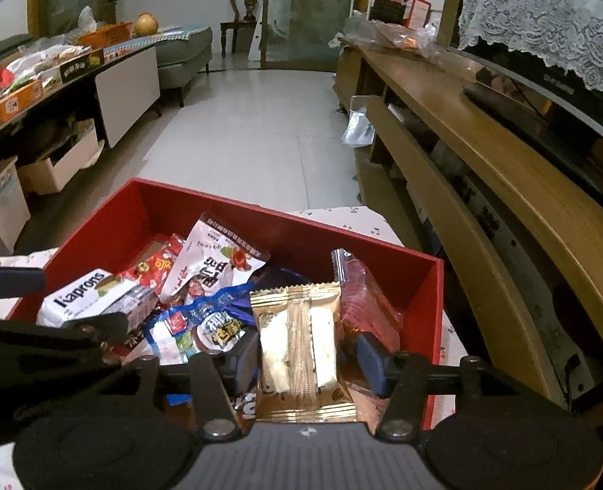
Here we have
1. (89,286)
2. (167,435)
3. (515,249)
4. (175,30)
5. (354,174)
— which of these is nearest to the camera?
(167,435)

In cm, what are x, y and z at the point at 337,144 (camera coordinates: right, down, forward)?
(14.0, -39.6, 113.4)

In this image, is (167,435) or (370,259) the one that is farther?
(370,259)

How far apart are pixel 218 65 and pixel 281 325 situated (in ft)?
8.81

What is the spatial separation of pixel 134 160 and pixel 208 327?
3.482 feet

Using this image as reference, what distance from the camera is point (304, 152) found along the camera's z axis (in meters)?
1.06

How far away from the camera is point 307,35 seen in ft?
6.89

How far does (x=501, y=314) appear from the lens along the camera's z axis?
227mm

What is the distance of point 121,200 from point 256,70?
7.558 feet

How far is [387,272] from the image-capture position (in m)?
0.23

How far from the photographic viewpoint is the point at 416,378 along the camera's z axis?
75 mm

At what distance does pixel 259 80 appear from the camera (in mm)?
1861

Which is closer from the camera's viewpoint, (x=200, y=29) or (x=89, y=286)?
(x=89, y=286)

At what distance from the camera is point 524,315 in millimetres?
207

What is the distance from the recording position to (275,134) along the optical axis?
117.0 centimetres

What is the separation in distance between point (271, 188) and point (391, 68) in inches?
19.05

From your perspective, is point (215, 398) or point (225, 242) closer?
point (215, 398)

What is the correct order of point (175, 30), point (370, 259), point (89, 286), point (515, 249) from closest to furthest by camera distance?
1. point (89, 286)
2. point (370, 259)
3. point (515, 249)
4. point (175, 30)

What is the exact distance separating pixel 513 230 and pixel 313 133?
1.03m

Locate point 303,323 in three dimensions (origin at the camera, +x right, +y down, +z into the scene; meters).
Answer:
(0.001, 0.037, 0.140)

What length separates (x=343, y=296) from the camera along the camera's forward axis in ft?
0.61

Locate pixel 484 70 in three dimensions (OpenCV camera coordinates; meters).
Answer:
(0.530, -0.527, 0.663)
